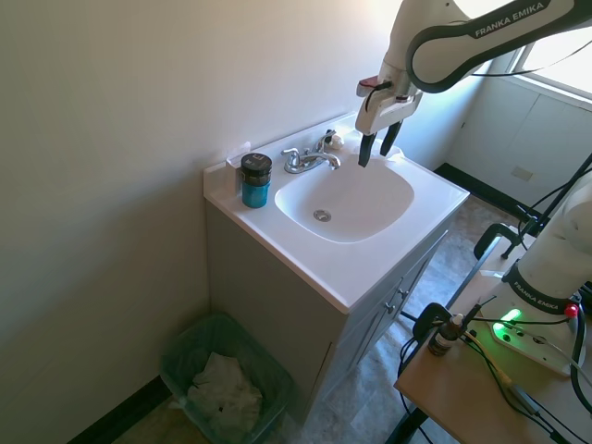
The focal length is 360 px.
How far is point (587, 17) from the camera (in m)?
0.464
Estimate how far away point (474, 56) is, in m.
0.533
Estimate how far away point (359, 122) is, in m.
0.719
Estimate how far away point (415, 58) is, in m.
0.573
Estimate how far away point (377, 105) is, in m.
0.688
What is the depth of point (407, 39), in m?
0.645
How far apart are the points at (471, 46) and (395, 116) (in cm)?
24.5
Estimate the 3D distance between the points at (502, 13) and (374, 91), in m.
0.231
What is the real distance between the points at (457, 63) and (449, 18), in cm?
13.0
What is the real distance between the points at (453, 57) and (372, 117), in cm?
18.4
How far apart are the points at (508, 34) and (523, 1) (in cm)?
4.0
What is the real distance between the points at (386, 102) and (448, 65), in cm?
16.2
